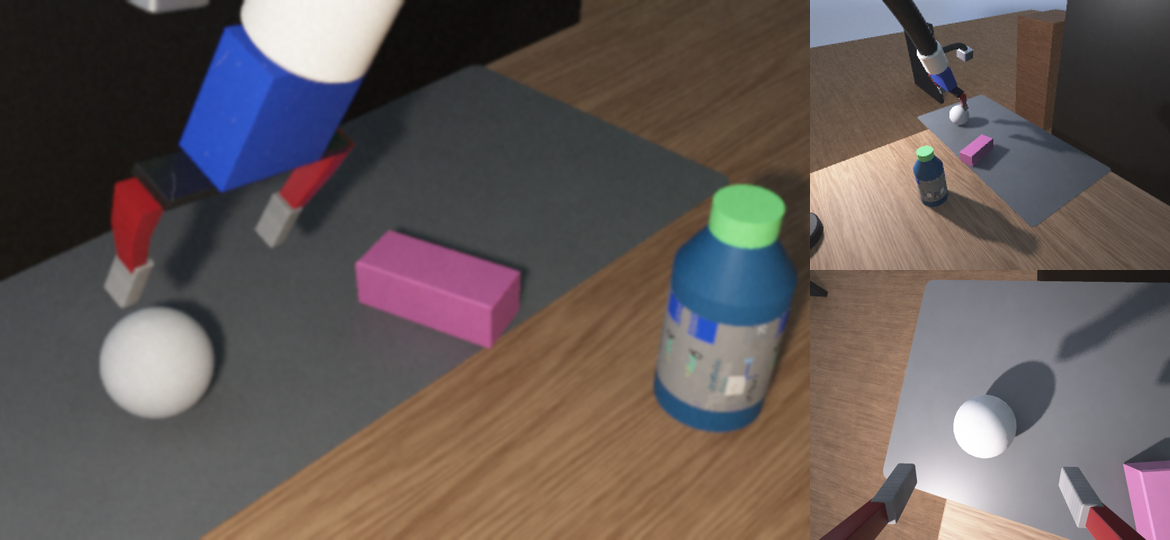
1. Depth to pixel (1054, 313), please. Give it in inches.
Around 8.0 in.
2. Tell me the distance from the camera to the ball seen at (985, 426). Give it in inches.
About 5.9 in from the camera.
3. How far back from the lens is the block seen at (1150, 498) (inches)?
About 5.6 in from the camera.
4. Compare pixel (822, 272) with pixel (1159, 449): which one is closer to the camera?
Looks like pixel (1159, 449).
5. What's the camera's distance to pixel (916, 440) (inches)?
Approximately 8.9 in.
